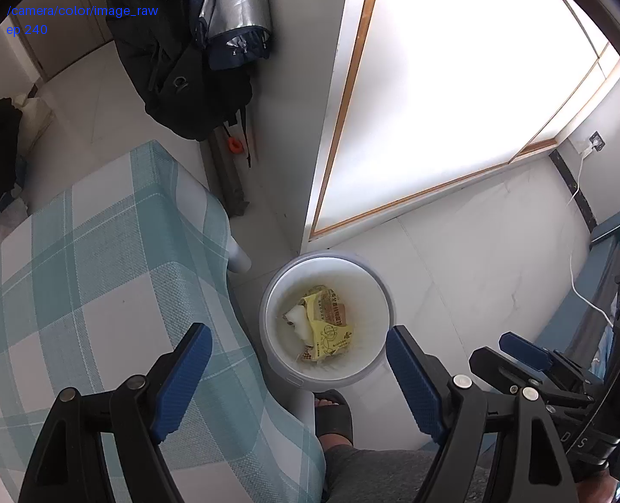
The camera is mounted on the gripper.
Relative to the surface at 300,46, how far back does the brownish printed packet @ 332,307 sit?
About 34.7 centimeters.

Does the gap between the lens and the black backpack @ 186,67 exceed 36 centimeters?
Nope.

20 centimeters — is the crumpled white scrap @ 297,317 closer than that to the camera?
Nope.

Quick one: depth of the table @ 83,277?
About 15.6 centimeters.

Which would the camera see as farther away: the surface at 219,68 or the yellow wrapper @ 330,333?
The yellow wrapper @ 330,333.

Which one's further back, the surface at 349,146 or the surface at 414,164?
The surface at 414,164.

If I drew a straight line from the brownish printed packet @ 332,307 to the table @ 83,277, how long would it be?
About 45.1 centimeters.

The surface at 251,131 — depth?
About 50.8 centimeters.

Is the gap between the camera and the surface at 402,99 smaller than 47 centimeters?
Yep.

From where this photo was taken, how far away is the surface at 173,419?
About 6.1 centimeters.

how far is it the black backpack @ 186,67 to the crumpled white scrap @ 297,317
About 44.9 centimeters.

